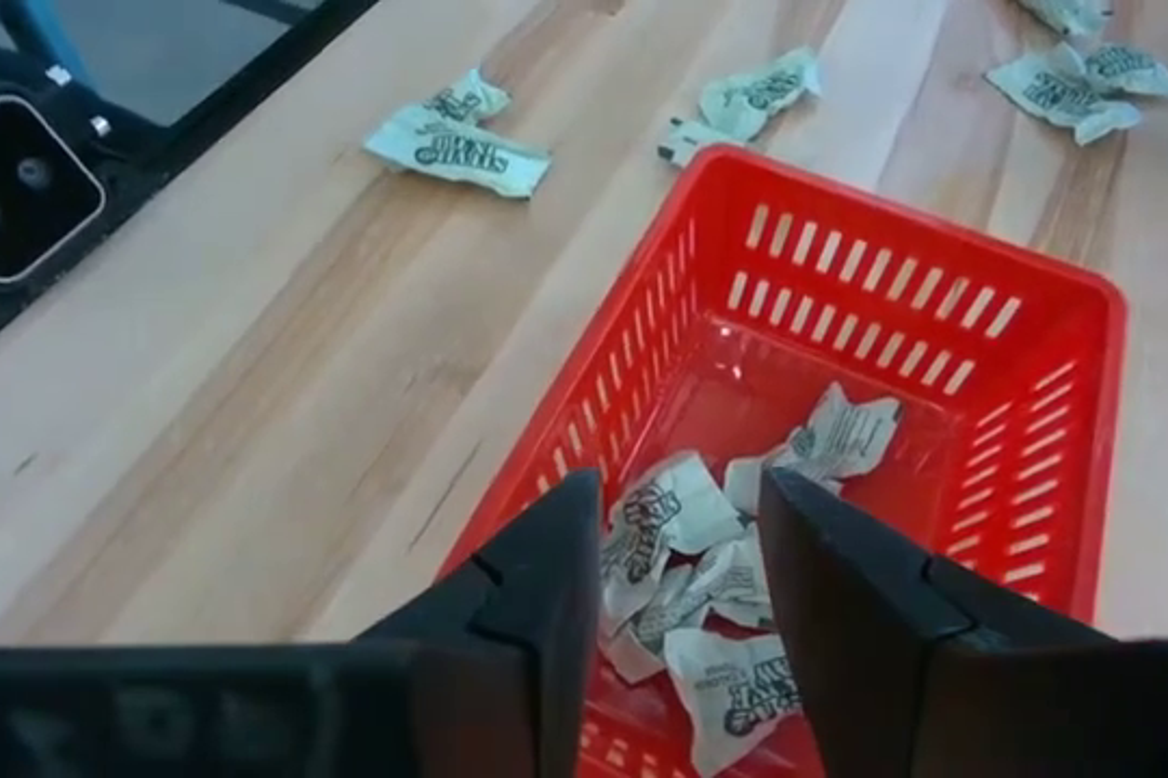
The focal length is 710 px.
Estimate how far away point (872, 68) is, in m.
0.303
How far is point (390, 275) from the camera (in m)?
0.235
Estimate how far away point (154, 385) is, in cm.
21.0
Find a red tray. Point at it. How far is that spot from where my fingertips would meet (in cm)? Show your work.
Where the fingertips would meet: pixel (699, 506), depth ≈ 10.9 cm
Red tray: pixel (799, 288), depth ≈ 20.8 cm
Ahead = object depth - fingertip depth = 20.8 - 10.9 = 9.9 cm
Right of the fingertips ≈ 3.9 cm
Down from the fingertips ≈ -4.7 cm
Total distance = sqrt(ahead^2 + right^2 + down^2) = sqrt(9.9^2 + 3.9^2 + (-4.7)^2) = 11.6 cm
